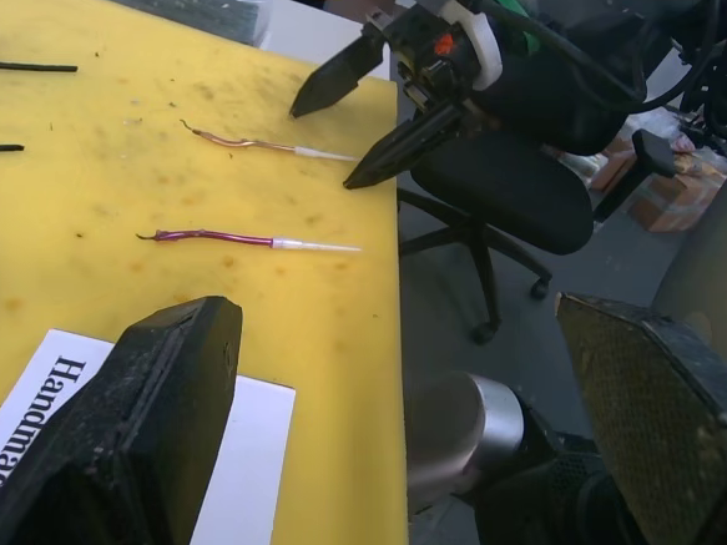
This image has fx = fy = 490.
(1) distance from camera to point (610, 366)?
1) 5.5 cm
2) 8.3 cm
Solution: 2) 8.3 cm
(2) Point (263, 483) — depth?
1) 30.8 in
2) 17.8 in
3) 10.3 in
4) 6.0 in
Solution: 4) 6.0 in
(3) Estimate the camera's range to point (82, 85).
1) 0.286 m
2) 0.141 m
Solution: 1) 0.286 m
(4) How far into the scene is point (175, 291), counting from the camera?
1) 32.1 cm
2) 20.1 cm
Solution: 2) 20.1 cm
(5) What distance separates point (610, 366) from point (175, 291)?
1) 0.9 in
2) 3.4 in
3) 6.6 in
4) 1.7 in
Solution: 3) 6.6 in
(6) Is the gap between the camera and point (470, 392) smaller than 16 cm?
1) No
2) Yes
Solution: 1) No
